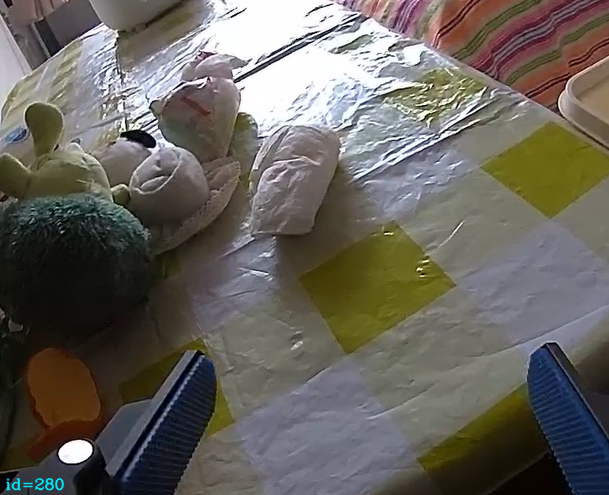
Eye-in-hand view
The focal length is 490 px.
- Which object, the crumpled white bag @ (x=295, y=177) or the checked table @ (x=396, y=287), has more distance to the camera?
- the crumpled white bag
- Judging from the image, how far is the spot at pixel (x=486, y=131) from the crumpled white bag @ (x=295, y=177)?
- 11.6 centimetres
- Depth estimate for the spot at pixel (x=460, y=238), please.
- 21.9 centimetres
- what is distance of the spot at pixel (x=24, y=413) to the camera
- 24.7 centimetres
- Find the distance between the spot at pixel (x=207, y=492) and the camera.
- 18.0 centimetres
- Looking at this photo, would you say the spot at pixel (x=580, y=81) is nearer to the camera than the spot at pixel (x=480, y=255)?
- nope
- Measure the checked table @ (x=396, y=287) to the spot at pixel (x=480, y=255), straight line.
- 4.1 centimetres
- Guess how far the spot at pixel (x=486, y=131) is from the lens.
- 26.3 centimetres
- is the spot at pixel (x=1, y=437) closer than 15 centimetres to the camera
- nope
